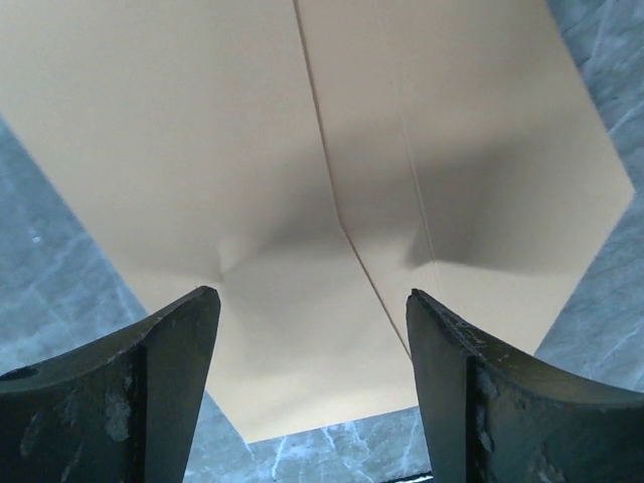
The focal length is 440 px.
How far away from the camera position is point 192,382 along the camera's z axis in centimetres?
12.2

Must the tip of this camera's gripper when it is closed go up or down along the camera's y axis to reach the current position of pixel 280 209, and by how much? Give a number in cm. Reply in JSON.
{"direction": "up", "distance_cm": 2.9}

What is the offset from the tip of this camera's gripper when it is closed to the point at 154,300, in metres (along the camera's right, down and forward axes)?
(-0.060, 0.004, 0.016)

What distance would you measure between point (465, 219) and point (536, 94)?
0.046 metres

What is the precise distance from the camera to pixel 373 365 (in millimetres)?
189

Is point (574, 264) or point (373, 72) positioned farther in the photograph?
point (574, 264)

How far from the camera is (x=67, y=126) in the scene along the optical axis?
12.9 centimetres

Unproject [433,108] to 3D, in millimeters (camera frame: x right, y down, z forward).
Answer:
(33, -40, 130)

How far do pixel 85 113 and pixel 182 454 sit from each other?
10.0 centimetres

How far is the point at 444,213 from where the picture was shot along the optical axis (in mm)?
150

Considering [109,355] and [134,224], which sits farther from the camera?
[134,224]

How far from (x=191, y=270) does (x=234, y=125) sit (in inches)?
2.26

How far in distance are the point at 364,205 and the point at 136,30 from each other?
0.084 meters

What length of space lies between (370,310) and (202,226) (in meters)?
0.072

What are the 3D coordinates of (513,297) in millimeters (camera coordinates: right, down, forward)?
(77, 22, 172)

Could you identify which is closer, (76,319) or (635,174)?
(635,174)

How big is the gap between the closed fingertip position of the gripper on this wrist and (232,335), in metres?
0.047

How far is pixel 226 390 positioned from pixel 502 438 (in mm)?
152

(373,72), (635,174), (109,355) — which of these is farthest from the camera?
(635,174)

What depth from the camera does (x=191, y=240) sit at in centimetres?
15.1

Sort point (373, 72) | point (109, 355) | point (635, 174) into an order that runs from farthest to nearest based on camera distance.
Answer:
point (635, 174) → point (373, 72) → point (109, 355)

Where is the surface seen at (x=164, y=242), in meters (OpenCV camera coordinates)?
(-0.055, 0.000, 0.152)

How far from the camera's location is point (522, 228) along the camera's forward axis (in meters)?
0.155

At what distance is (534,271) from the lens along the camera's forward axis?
0.541 feet

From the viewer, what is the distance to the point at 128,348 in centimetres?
8.9

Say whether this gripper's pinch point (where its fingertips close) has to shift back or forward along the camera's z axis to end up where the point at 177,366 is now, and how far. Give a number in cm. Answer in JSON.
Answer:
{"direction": "back", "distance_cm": 4.0}

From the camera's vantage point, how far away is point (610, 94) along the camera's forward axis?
129mm
